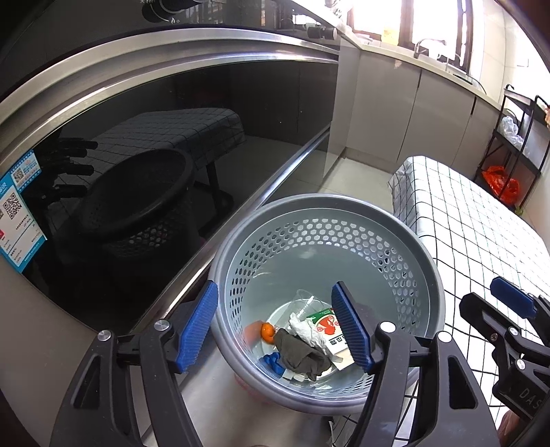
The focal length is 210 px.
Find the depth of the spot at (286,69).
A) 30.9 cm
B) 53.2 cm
A

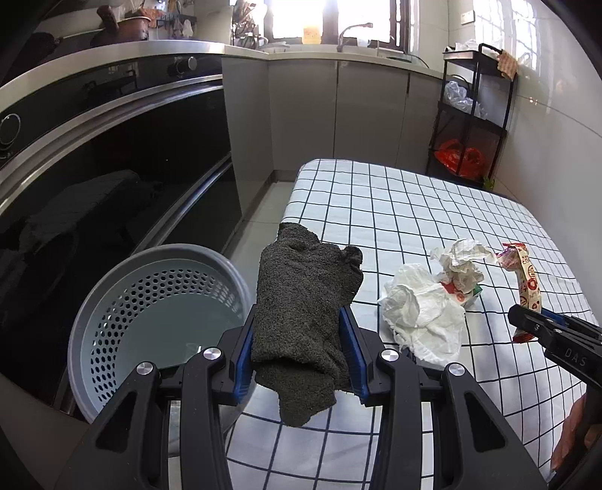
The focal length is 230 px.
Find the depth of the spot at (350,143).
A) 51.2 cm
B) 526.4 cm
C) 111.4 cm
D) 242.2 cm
C

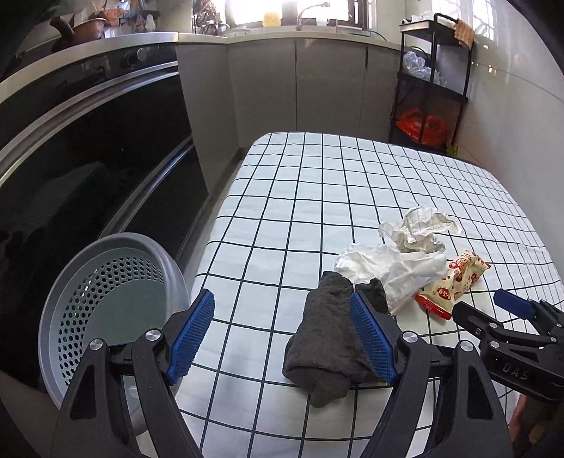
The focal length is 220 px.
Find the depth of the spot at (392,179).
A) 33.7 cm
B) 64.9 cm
A

